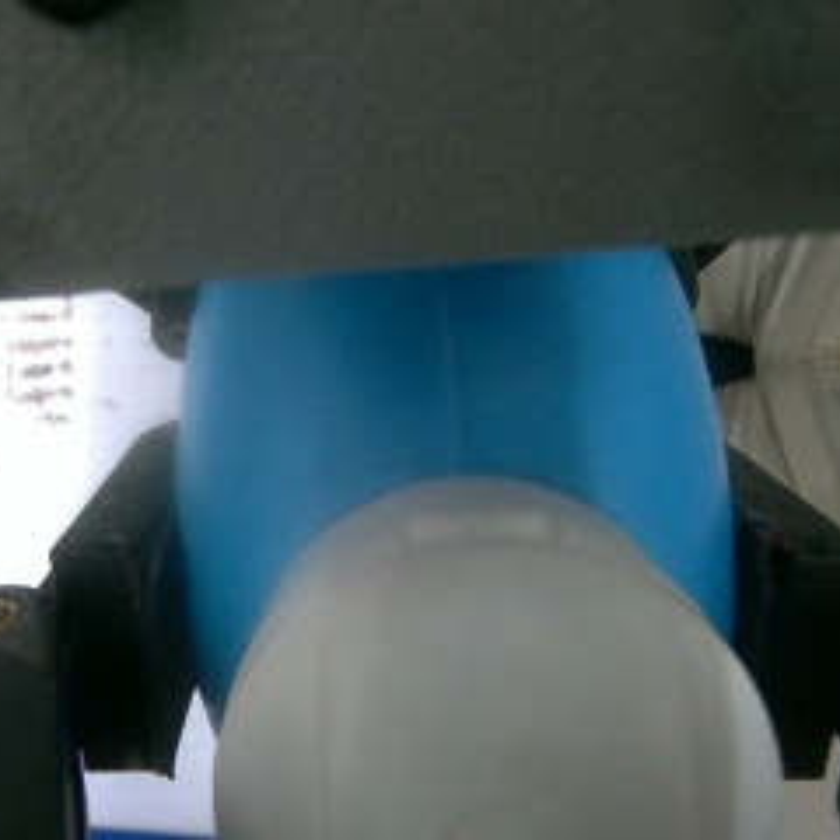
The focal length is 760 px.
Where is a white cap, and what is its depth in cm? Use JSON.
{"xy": [491, 691], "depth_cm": 5.3}
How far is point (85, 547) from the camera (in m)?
0.073
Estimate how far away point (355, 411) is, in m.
0.072
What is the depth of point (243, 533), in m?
0.076
